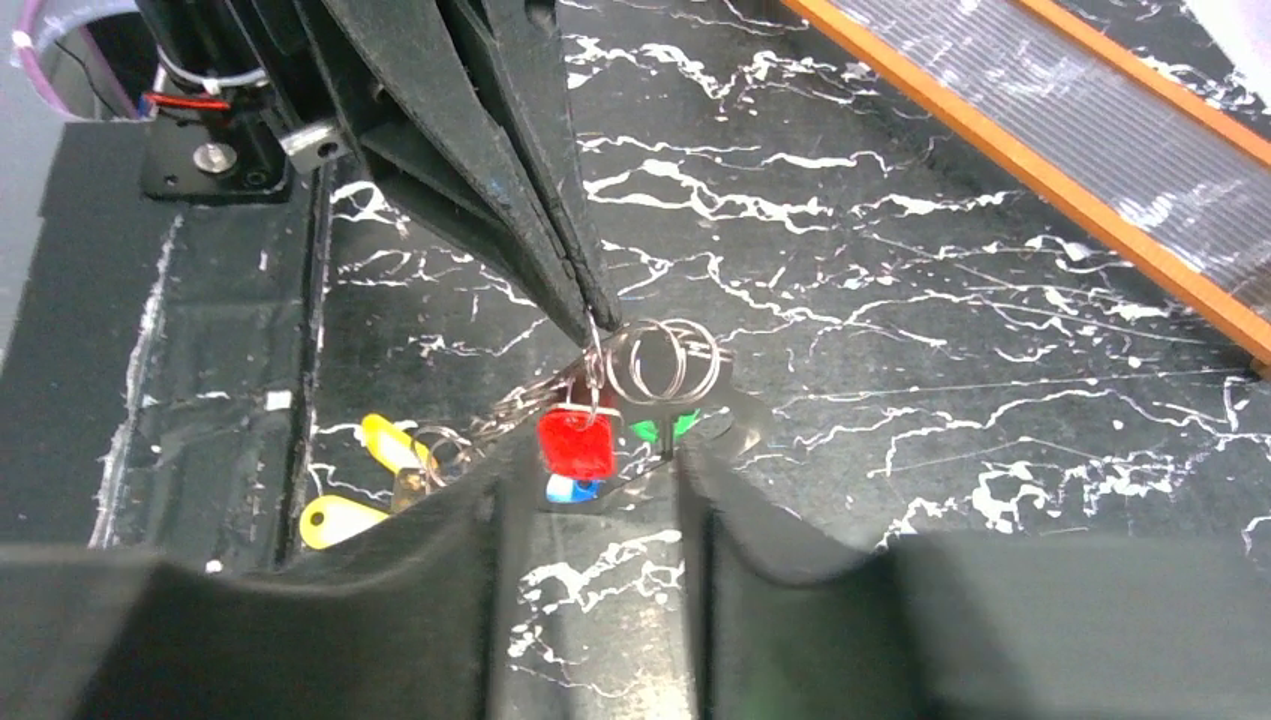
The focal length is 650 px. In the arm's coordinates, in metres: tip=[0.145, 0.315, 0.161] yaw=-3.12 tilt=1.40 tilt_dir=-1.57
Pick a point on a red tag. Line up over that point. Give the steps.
Red tag: at (576, 435)
Going straight down, the gripper lands at: (567, 581)
Error right in the image ≈ -0.005 m
Error up in the image ≈ 0.014 m
Image right, in the arm's axes = (cos(yaw), sin(yaw)) = (cos(-3.12), sin(-3.12)) = (-1.000, -0.022)
Image up, in the arm's axes = (-sin(yaw), cos(yaw)) = (0.022, -1.000)
Move = error right × image right + error up × image up = -0.005 × (-1.000, -0.022) + 0.014 × (0.022, -1.000) = (0.005, -0.014) m
Goal = tip + move = (0.145, 0.315) + (0.005, -0.014) = (0.150, 0.301) m
Length of the move = √(0.005² + (-0.014)²) = 0.015 m
Lined up to begin with (within 0.02 m)? 0.015 < 0.02, so yes
